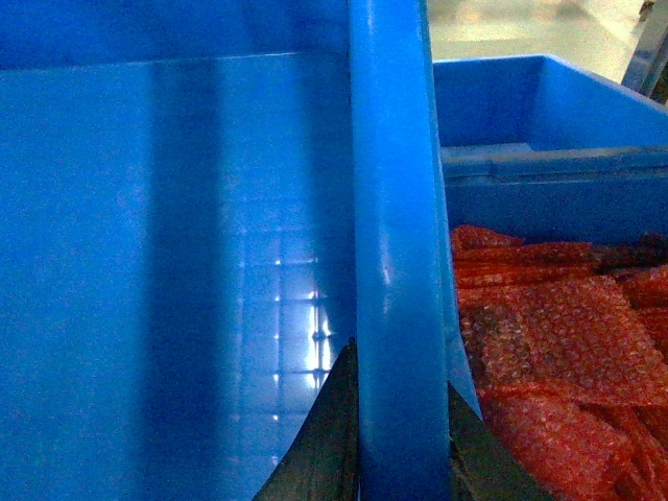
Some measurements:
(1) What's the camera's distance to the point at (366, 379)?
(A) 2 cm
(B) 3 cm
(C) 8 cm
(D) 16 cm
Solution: (C) 8 cm
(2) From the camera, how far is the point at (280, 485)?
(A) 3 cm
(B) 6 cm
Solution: (B) 6 cm
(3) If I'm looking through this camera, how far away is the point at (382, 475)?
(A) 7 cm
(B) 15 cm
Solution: (A) 7 cm
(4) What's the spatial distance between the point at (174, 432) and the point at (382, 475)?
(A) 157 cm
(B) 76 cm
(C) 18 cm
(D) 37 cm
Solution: (C) 18 cm
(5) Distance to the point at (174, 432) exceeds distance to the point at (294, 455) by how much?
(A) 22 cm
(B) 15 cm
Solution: (B) 15 cm
